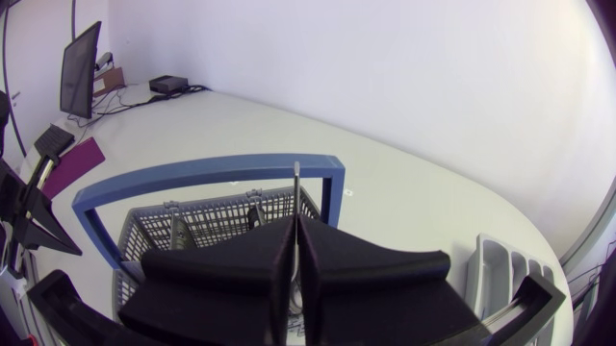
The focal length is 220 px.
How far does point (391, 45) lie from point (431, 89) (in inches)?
6.32

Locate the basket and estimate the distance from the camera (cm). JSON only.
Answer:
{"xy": [208, 226], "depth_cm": 24.9}

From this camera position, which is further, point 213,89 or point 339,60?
point 213,89

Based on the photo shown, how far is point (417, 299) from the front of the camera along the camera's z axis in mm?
33

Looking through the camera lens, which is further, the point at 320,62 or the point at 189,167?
the point at 320,62

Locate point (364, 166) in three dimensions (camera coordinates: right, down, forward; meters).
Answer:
(0.157, 0.011, 0.513)

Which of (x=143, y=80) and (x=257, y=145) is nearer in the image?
(x=257, y=145)

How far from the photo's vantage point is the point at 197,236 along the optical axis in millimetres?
251

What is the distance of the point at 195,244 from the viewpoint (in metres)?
0.25

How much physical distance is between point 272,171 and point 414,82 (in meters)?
0.54

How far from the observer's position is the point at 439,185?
0.47 m

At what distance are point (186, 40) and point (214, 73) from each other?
27.9 cm

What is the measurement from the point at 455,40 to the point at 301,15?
0.45 meters

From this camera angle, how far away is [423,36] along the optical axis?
1.402ft

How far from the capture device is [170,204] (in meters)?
0.21

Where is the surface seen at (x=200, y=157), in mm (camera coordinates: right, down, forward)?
(-239, -12, 493)

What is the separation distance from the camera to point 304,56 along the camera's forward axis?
629mm

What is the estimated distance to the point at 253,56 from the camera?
0.72 m
